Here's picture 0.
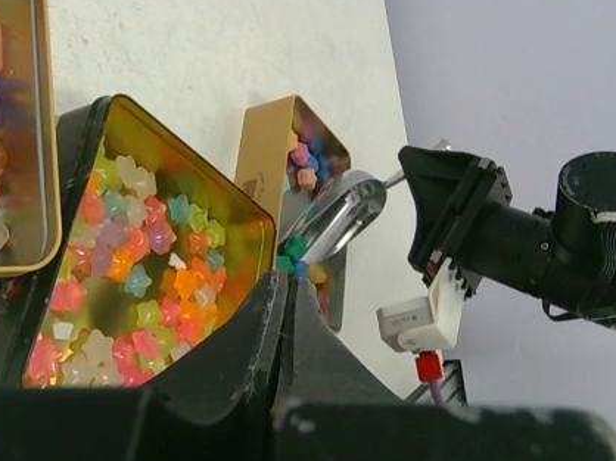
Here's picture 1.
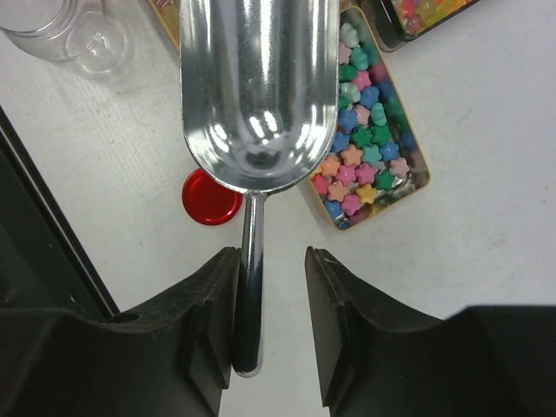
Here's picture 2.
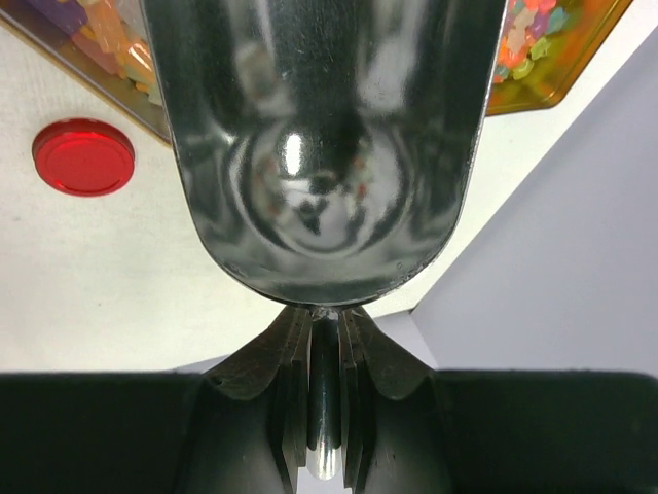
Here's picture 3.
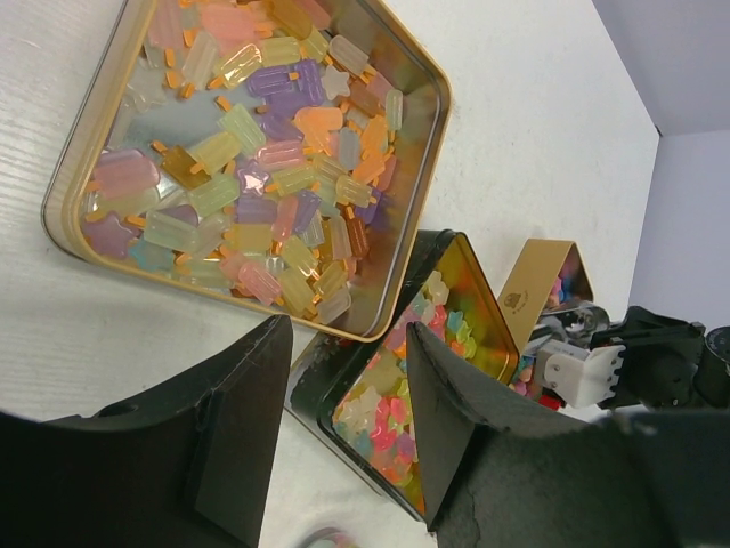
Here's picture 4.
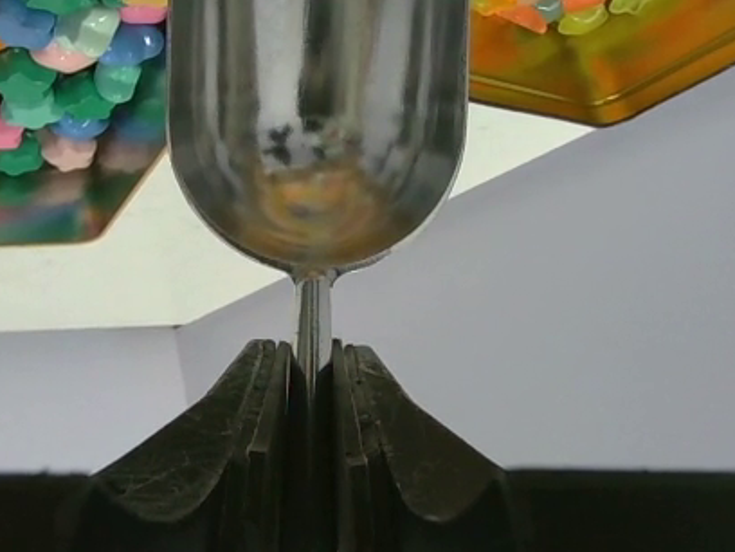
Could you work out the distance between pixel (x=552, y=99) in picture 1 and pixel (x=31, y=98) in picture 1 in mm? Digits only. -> 572
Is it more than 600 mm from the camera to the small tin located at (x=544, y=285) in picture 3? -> No.
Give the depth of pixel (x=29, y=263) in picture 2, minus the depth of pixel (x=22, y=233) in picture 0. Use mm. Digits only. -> 80
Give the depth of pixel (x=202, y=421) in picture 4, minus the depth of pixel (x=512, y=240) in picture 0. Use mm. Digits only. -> -316
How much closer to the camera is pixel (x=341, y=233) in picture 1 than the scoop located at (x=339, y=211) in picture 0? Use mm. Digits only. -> 93
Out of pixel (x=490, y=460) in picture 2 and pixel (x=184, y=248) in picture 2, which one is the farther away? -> pixel (x=184, y=248) in picture 2
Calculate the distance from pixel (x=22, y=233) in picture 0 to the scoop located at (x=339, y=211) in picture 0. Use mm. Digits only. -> 269
